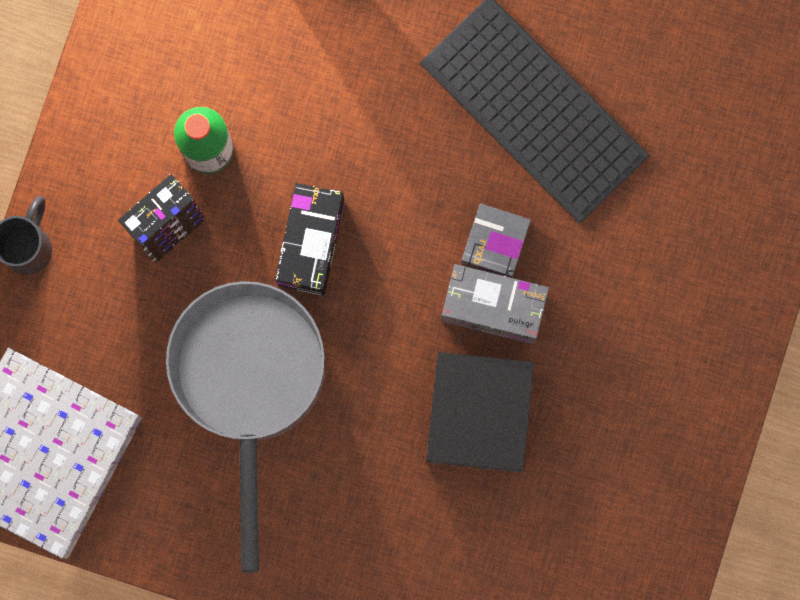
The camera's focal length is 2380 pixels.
- Depth to the mug at (25, 241), please.
[1] 10.8 m
[2] 5.8 m
[3] 3.1 m
[4] 1.7 m
- 3
- Find the depth of the pot at (246, 376).
[1] 3.1 m
[2] 5.9 m
- 1
- i need the depth for the spot at (217, 150)
[1] 6.2 m
[2] 3.0 m
[3] 1.5 m
- 2
